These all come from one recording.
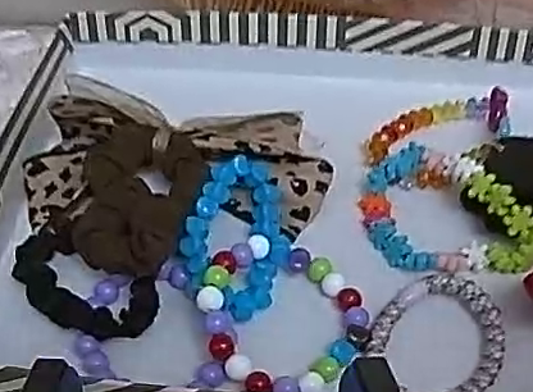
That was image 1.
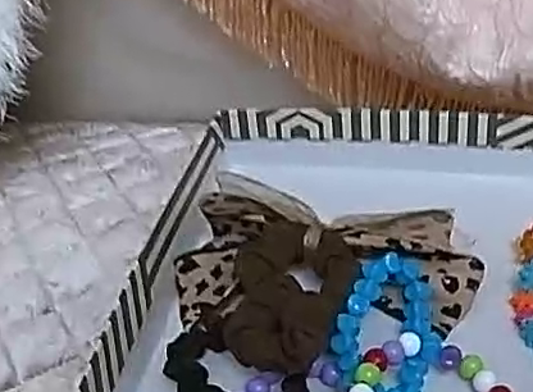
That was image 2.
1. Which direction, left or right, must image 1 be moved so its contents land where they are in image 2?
right
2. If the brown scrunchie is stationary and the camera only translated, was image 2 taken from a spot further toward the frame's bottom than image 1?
no
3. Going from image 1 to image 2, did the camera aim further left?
yes
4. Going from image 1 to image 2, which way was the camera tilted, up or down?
up
